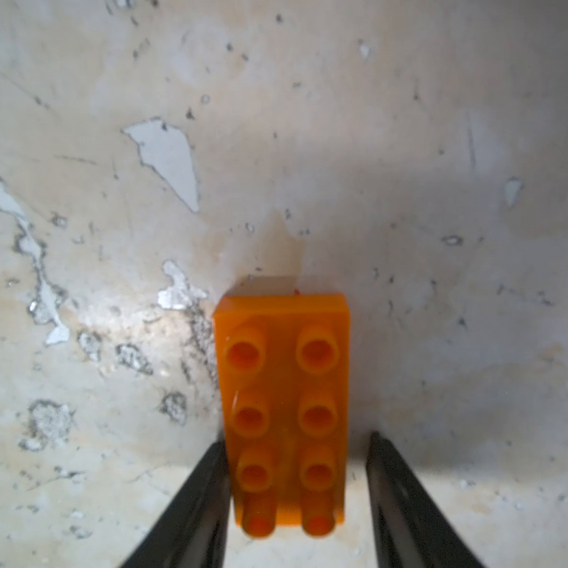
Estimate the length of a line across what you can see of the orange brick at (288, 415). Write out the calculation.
Real size ≈ 3.0 cm
Edge pixels: (224, 417), (347, 414)
Size in pixels = sqrt((347 - 224)^2 + (417 - 414)^2) = 123 px
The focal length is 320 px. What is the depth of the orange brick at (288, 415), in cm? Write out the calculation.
Depth = focal length * real size / size in pixels = 320 * 3.0 / 123 = 7.8 cm
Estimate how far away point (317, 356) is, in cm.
7.2
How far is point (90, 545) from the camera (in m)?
0.11
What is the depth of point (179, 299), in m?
0.08
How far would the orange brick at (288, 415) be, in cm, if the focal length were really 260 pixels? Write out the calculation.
Depth = focal length * real size / size in pixels = 260 * 3.0 / 123 = 6.3 cm
